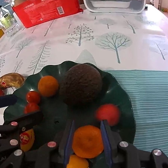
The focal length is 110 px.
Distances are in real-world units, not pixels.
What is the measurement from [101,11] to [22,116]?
474 mm

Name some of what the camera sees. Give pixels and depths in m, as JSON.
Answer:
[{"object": "orange", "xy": [87, 141], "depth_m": 0.127}, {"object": "blurred red fruit", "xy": [107, 114], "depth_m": 0.149}, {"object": "dark green leaf-shaped plate", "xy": [124, 95], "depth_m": 0.166}]

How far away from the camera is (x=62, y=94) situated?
170mm

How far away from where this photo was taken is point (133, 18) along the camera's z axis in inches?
13.63

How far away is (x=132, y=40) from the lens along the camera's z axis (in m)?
0.273

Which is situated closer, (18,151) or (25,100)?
(18,151)

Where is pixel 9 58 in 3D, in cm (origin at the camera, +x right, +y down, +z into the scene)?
(-28.0, -10.0, 35.3)

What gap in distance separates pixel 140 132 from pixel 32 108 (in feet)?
0.607

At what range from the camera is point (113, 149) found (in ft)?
0.220

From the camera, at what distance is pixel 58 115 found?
188 mm

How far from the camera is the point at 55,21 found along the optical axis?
17.31 inches

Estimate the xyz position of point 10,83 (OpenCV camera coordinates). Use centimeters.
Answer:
(-17.9, -0.6, 23.8)

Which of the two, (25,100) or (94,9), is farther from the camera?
(94,9)

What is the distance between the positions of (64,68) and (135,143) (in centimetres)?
18.8

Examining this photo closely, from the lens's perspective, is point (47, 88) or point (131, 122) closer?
point (131, 122)

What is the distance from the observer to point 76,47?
0.294 metres

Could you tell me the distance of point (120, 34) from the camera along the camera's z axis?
0.973 feet

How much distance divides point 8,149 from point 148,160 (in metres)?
0.102
